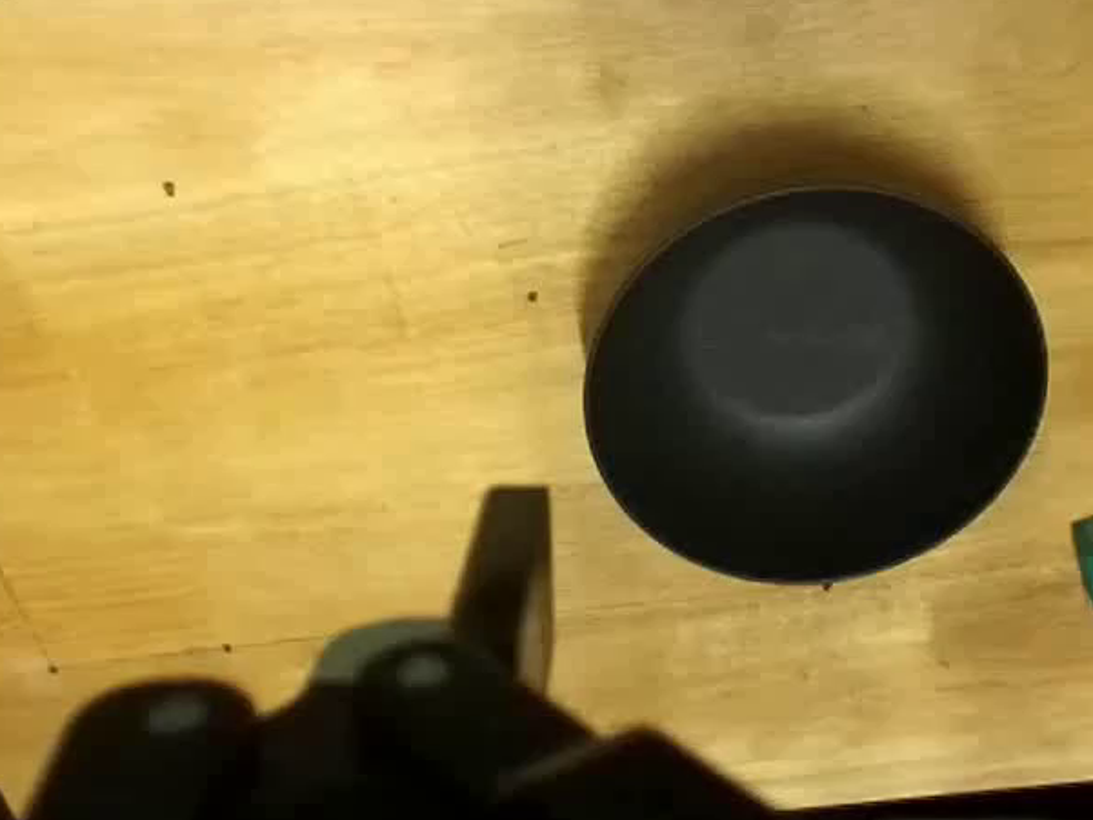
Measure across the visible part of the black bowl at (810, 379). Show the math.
Physical size ≈ 17.2 cm
Opposite edges: (593, 459), (1038, 311)
Size in the image = sqrt((1038 - 593)^2 + (459 - 311)^2) = 469 px
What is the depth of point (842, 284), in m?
0.53
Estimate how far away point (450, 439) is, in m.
0.58
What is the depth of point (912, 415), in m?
0.55
